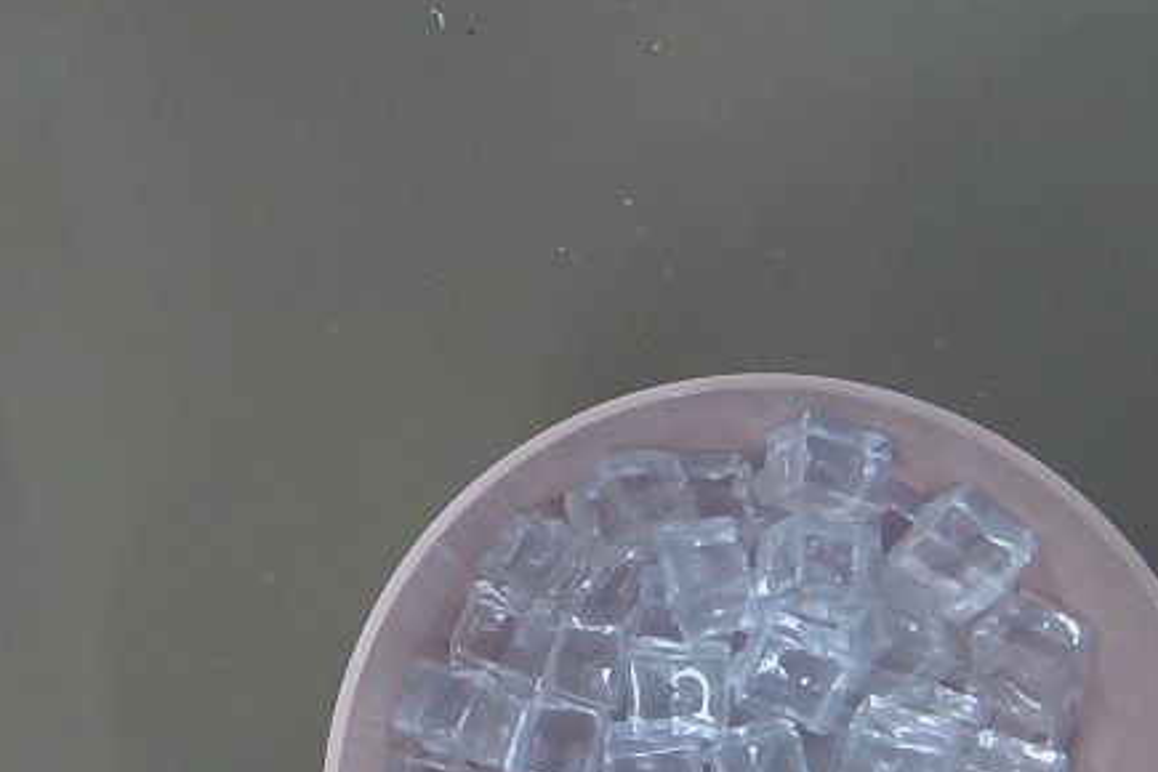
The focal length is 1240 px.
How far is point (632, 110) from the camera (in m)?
0.38
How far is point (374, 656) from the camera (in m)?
0.29
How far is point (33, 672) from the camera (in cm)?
38.5
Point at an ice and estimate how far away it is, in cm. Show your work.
Pixel: (962, 549)
Endpoints: (917, 514), (1009, 591)
Size in the image = √((1009 - 917)² + (591 - 514)²) = 120 px
Physical size ≈ 2.8 cm
Depth = focal length · physical size / size in the image = 1240 · 2.8 / 120 = 28.9 cm
